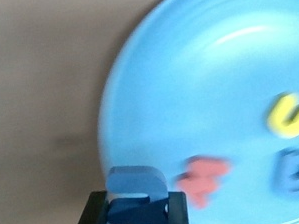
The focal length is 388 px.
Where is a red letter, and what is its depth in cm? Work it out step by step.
Location: (204, 178)
Edges: (185, 166), (217, 187)
Apparent span = sqrt((217 - 185)^2 + (187 - 166)^2) = 38 px
Real span: about 2.5 cm
Distance from the camera = focal length * real span / apparent span = 388 * 2.5 / 38 = 25.5 cm
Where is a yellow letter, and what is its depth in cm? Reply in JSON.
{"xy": [290, 117], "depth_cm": 24.1}
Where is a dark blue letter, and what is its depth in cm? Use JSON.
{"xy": [294, 170], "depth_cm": 24.8}
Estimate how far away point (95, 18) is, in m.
0.229
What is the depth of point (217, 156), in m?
0.246
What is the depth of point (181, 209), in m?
0.143
